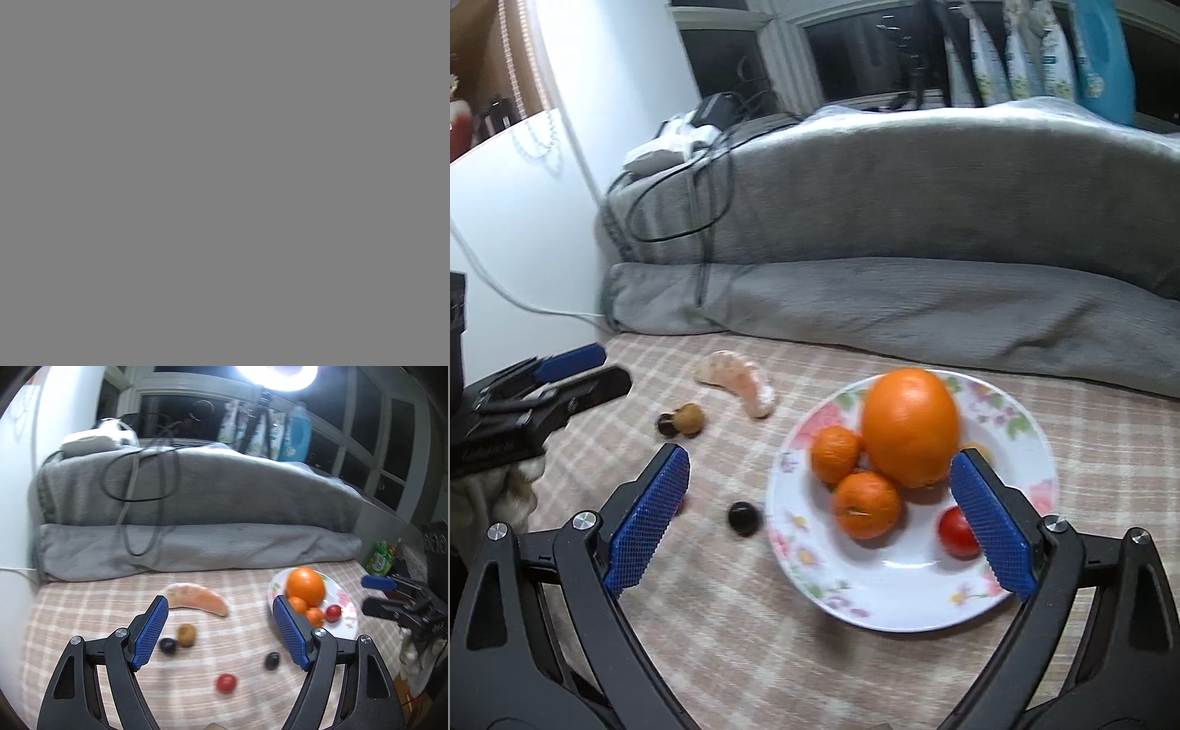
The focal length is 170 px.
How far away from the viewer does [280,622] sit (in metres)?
0.099

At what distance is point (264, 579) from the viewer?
323 millimetres

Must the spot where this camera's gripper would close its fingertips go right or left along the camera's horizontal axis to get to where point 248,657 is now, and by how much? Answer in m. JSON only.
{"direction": "right", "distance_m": 0.037}

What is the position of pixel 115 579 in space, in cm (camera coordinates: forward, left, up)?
(25.8, 18.3, -4.7)

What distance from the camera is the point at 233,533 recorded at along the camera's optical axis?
31.7 cm

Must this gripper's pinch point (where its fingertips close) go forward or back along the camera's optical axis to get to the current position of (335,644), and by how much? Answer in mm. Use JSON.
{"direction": "back", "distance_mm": 71}

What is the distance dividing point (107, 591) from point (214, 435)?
40.96 inches

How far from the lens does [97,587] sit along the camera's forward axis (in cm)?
23.5

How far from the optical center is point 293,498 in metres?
0.333

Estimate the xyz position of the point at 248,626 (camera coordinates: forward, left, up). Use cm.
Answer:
(23.7, -4.1, -11.1)

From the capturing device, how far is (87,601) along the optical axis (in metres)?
0.208

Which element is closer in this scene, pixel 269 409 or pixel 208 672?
pixel 208 672

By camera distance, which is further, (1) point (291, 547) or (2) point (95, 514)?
(1) point (291, 547)

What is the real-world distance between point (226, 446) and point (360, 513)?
0.457m

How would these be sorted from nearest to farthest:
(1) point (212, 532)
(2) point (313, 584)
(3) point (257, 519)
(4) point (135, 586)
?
(2) point (313, 584)
(4) point (135, 586)
(1) point (212, 532)
(3) point (257, 519)

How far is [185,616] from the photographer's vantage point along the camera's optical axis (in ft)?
0.770

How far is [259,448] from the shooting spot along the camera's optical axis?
0.603 metres

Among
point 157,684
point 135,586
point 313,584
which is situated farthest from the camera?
point 135,586

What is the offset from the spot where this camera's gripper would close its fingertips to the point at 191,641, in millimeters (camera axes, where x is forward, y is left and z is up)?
(60, 35, -76)

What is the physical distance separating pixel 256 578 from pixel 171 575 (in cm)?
16.0

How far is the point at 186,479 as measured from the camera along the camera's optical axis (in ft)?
0.864

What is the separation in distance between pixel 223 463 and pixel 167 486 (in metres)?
0.103

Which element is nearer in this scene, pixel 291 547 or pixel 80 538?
pixel 80 538

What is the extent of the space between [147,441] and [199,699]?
3.472 feet

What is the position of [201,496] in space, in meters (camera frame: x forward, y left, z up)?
(0.288, 0.033, 0.098)

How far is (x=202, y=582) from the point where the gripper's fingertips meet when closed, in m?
0.167

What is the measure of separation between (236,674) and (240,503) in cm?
28.2
